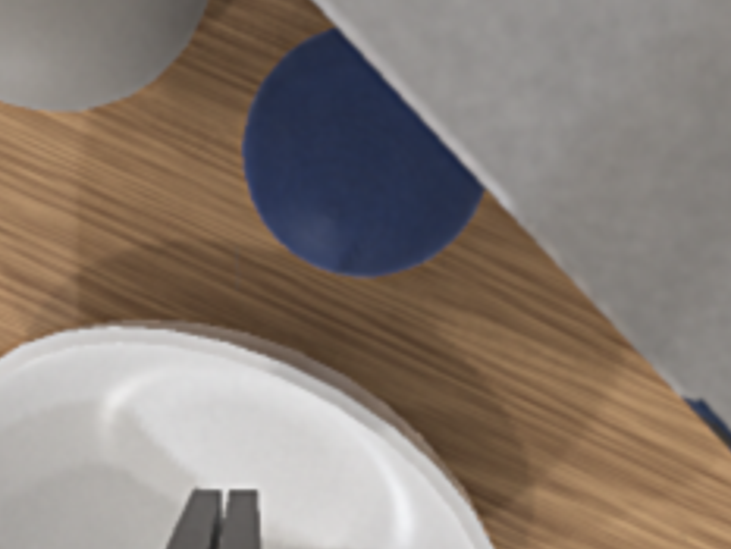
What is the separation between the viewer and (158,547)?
199mm

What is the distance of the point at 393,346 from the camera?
0.160 metres

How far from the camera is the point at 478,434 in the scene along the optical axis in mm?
166

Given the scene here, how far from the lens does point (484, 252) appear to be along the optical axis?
146 mm

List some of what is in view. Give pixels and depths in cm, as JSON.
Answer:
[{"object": "bowl", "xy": [334, 512], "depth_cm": 18.1}, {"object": "ball", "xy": [349, 164], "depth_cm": 10.8}]

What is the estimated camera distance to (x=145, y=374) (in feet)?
0.562

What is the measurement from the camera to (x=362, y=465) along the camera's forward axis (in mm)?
172

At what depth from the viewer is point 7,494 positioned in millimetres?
182
